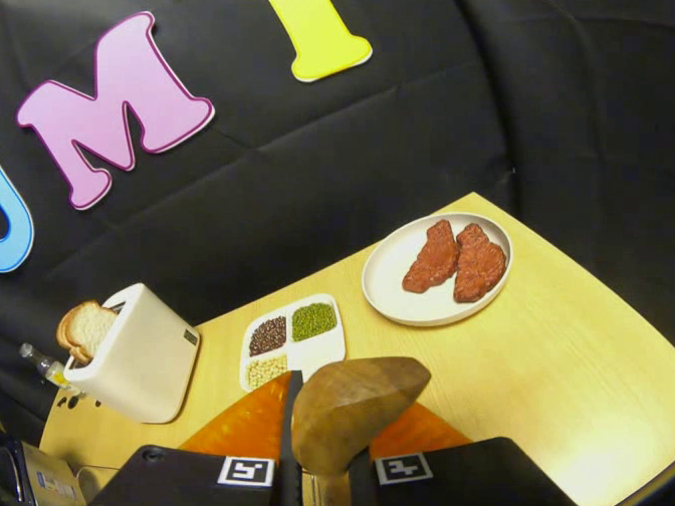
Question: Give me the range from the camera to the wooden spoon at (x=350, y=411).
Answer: Around 2.9 inches

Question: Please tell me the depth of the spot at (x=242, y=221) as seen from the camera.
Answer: Around 24.0 inches

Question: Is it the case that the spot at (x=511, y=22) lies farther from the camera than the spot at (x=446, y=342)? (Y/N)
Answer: Y

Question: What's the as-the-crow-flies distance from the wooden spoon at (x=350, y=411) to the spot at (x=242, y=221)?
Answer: Around 22.9 inches

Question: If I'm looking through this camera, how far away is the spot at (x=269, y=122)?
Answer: Around 21.1 inches

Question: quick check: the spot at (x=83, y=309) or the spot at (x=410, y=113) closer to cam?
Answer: The spot at (x=83, y=309)

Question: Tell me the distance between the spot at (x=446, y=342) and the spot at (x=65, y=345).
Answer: Around 20.0 inches

